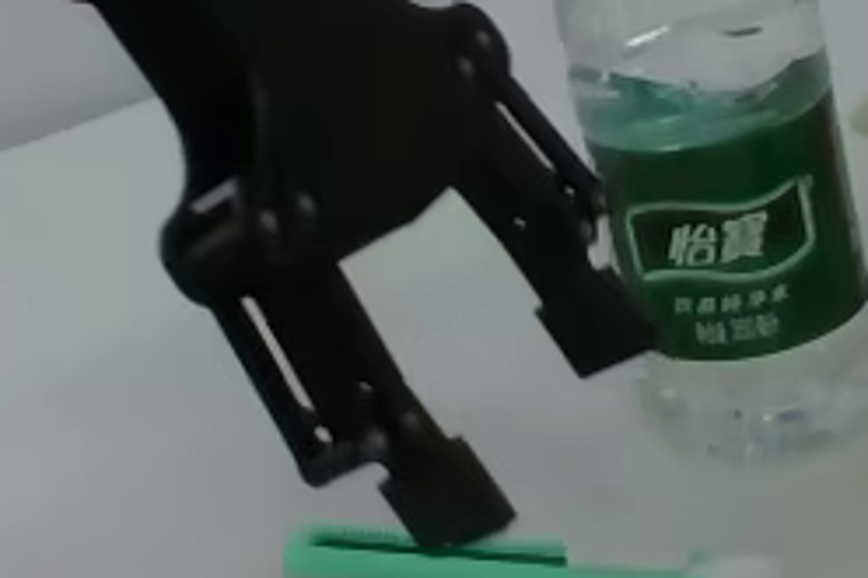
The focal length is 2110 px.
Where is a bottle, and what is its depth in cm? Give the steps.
Position in the image: (708, 124)
Opposite edges: (570, 100), (828, 51)
Apparent span = sqrt((828 - 570)**2 + (100 - 51)**2) = 263 px
Actual span ~ 5.9 cm
Depth = focal length * actual span / apparent span = 2110 * 5.9 / 263 = 47.3 cm
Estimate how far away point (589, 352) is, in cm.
43.6
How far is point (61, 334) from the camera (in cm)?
68.6
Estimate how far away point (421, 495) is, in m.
0.395
